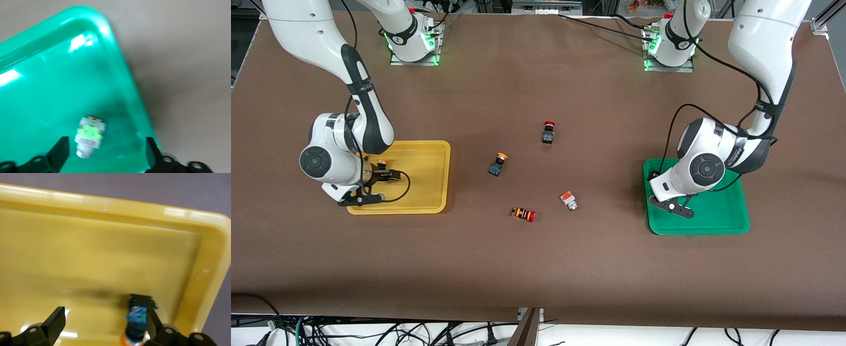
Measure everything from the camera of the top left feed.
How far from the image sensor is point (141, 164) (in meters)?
0.233

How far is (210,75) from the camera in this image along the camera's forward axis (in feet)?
0.678

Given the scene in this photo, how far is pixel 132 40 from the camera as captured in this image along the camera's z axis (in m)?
0.196

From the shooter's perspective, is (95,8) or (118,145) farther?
(118,145)

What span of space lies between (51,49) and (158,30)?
0.155m

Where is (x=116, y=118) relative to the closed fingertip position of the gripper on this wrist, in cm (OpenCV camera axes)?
(1.1, -1.1, 7.2)

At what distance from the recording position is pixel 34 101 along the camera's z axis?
0.761 feet

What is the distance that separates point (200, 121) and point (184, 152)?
0.065 metres

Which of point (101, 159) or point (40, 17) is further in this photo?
point (101, 159)

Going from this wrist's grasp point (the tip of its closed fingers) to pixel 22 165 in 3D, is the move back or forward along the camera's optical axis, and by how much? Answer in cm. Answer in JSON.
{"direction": "back", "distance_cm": 5.8}

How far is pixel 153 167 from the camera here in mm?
94

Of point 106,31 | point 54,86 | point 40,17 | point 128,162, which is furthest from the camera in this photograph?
point 128,162

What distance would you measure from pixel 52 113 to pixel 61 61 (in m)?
0.093

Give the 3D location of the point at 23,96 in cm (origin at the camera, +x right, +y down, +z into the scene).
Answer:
(-15.4, 1.4, 23.0)

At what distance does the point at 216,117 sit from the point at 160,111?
0.092 metres

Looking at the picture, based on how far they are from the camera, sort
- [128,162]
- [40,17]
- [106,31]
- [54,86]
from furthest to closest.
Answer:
[128,162]
[54,86]
[40,17]
[106,31]

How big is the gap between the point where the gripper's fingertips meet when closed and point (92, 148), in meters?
0.074

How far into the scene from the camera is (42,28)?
16.6 cm

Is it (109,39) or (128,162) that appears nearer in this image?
(109,39)

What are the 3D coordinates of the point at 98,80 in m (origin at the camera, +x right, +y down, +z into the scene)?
(-0.028, -0.012, 0.217)

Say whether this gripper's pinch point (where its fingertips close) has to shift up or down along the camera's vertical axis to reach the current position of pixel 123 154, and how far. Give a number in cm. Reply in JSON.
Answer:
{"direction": "down", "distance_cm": 6.1}

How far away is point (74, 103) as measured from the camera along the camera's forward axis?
0.757 ft

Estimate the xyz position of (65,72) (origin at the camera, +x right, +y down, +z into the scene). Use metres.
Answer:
(-0.079, -0.024, 0.215)

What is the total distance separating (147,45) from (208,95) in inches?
4.90

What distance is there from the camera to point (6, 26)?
198mm

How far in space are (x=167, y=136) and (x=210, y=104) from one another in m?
0.085

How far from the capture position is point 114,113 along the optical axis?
0.766ft
